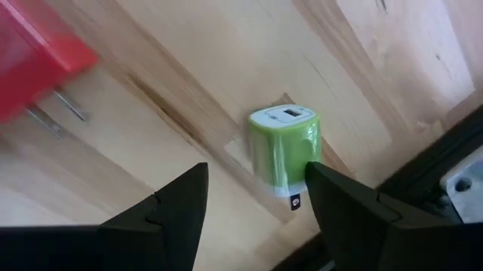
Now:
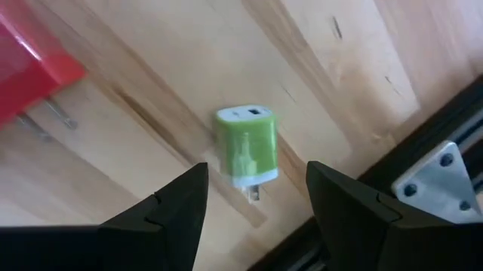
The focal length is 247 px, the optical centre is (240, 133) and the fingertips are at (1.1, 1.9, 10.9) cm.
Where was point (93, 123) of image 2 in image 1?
[108, 114]
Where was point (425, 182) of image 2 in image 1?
[480, 177]
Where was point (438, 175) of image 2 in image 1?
out of view
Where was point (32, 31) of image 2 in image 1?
[35, 14]
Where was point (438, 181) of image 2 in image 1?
out of view
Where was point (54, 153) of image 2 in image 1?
[69, 146]
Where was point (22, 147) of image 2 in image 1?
[34, 140]
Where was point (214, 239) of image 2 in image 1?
[238, 236]
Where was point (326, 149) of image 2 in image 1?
[363, 139]
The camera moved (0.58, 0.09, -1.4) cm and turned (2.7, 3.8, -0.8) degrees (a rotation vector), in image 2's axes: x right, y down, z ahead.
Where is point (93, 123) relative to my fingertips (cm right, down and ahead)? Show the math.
Match in image 1: (108, 114)
Lens distortion: small
With the camera's turn undone = (108, 114) rotated by (-2.7, -3.8, 0.8) degrees = (87, 123)
Shift in x = 87 - 93 = -6 px, too small to triangulate
Depth: about 12.5 cm
Right of the camera = (x - centre x) * depth / focal length = (93 - 240) * 12.5 / 247 = -7.4 cm
Down from the camera = (y - centre y) * depth / focal length = (123 - 133) * 12.5 / 247 = -0.5 cm
From the fingertips = (right, down, depth) - fingertips = (-7.4, -0.5, 12.5) - (1.1, 1.9, 10.9) = (-8.5, -2.4, 1.6) cm
If I closed now, would that point be between the fingertips? no
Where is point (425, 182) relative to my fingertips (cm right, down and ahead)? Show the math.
Match in image 1: (480, 177)
Lens distortion: small
With the camera's turn undone = (480, 177) rotated by (-2.7, -3.8, 0.8) degrees = (451, 189)
Shift in x = 451 - 425 = 26 px
Pixels from centre = 451 - 240 = 211 px
Depth = (focal length * move right - pixels from centre * move ahead) / shift = (247 * 0.58 - 211 * (-1.4)) / 26 = (143.26 - (-295.4)) / 26 = 438.66 / 26 = 16.9 cm
Right of the camera: about 12.9 cm
Down from the camera: about 3.4 cm
From the fingertips = (right, down, depth) - fingertips = (12.9, 3.4, 16.9) - (1.1, 1.9, 10.9) = (11.8, 1.5, 6.0) cm
If I closed now, would that point be between the fingertips? no
